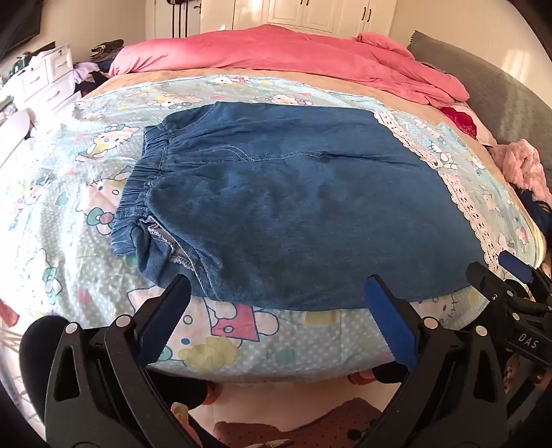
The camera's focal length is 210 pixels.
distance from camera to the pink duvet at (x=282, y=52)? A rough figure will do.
Somewhere near 58 cm.
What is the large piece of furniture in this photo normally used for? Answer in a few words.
Sleeping or resting on
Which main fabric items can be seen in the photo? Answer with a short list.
Dark blue denim garment, cartoon-print sheet, pinkish-red bedding
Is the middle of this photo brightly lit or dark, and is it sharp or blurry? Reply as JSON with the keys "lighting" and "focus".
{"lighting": "bright", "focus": "sharp"}
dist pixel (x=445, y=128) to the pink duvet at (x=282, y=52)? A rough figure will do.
Estimated: 65 cm.
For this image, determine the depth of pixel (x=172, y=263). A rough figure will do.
15 cm or so.
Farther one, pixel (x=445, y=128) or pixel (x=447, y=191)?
pixel (x=445, y=128)
